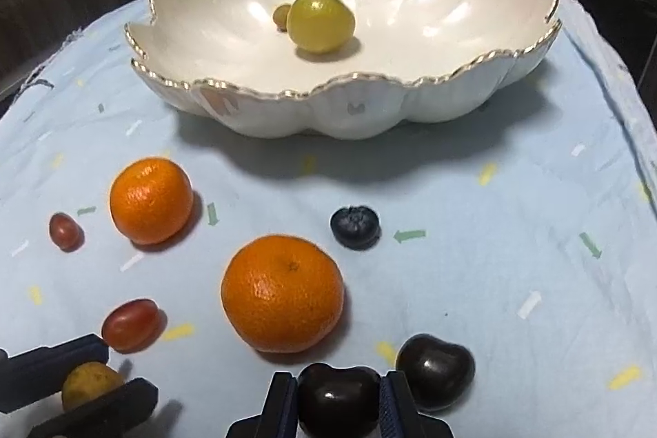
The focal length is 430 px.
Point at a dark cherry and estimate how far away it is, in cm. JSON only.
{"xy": [337, 403], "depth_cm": 12.2}
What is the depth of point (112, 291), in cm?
19.3
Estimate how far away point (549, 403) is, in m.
0.14
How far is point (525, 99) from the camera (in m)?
0.24
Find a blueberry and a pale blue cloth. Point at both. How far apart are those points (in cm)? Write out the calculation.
Blueberry: pixel (356, 228), depth ≈ 18.6 cm
Pale blue cloth: pixel (551, 194), depth ≈ 19.8 cm
Offset in the image plane ≈ 10.5 cm
Depth offset = 19.8 − 18.6 = 1.2 cm
Total distance = √(offset in the image plane² + depth offset²) = √(10.5² + 1.2²) = 10.6 cm
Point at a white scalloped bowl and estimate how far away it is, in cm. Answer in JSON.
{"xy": [448, 26], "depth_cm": 28.3}
